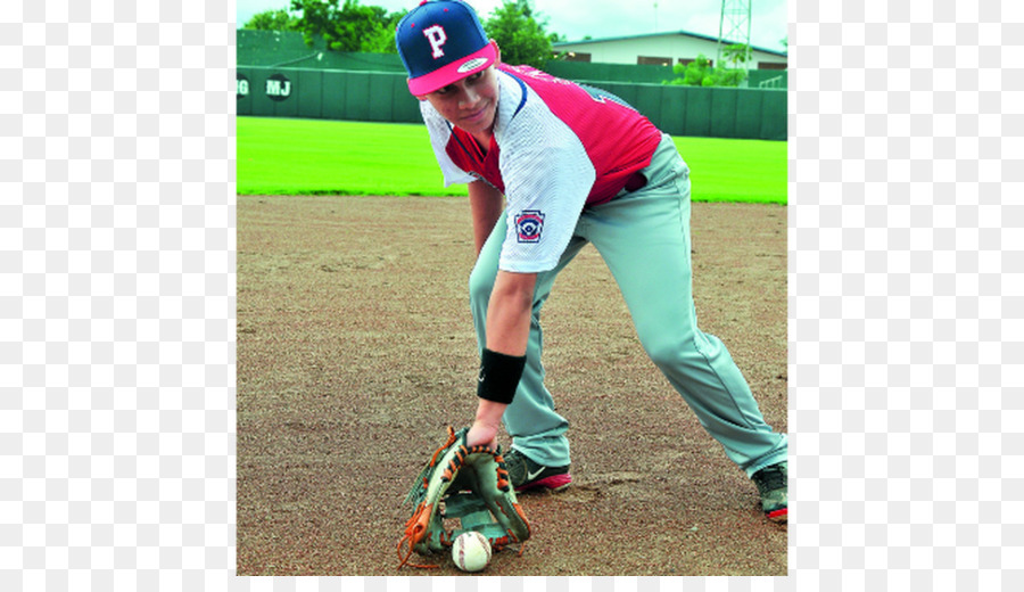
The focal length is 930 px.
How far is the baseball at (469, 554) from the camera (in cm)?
243.2
